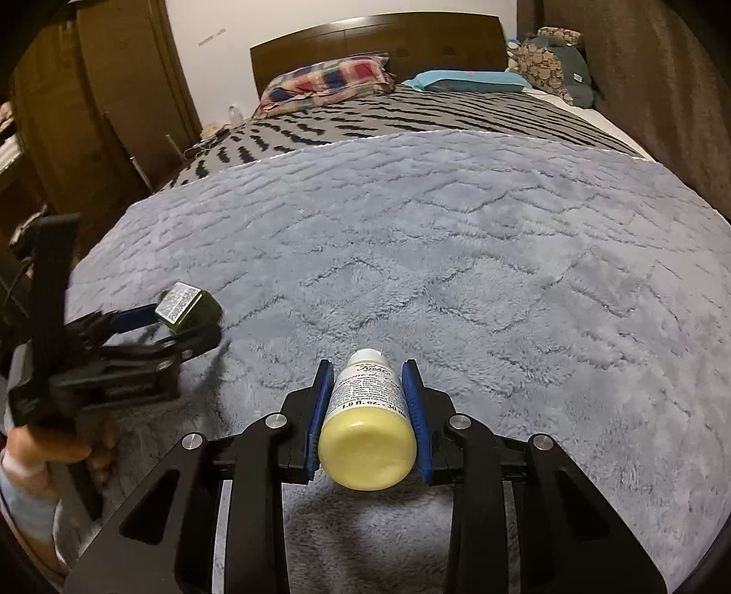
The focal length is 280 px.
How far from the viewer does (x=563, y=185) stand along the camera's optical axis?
0.828 ft

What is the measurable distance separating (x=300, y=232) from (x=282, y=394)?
16.5 cm

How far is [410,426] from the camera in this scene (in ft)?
0.247

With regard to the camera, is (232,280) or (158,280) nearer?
(232,280)

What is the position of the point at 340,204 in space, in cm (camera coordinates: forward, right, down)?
(28.5, -2.6, -10.2)

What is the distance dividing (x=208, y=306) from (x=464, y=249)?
198 mm

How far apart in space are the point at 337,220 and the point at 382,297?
114 mm

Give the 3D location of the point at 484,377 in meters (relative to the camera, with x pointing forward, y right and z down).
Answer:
(0.131, 0.061, 0.039)

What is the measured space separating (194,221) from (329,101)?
1017mm

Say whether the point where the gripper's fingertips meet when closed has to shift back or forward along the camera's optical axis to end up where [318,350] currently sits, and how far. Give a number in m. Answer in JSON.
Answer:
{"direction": "forward", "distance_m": 0.036}

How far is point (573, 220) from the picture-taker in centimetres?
20.6

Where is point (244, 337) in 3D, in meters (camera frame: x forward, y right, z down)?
(0.183, -0.084, 0.026)

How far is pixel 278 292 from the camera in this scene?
0.682ft

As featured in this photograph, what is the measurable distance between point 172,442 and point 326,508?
0.113m

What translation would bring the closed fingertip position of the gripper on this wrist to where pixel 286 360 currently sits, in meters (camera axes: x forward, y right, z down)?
(0.035, -0.049, 0.000)

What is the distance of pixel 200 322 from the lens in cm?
18.4

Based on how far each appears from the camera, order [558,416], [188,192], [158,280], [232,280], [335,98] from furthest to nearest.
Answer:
[335,98]
[188,192]
[158,280]
[232,280]
[558,416]

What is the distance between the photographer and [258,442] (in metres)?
0.065

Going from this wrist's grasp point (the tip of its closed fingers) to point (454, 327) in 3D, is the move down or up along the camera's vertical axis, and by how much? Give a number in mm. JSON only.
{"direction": "up", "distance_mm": 21}

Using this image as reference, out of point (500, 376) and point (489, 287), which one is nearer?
point (500, 376)

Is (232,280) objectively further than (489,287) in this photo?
Yes

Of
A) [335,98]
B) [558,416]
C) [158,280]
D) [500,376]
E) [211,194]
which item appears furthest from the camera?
[335,98]

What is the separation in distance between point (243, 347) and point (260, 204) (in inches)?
9.08

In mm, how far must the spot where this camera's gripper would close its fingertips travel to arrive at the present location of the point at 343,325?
52

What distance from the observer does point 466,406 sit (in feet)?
0.404

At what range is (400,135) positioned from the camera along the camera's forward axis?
431mm

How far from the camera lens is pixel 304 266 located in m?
0.222
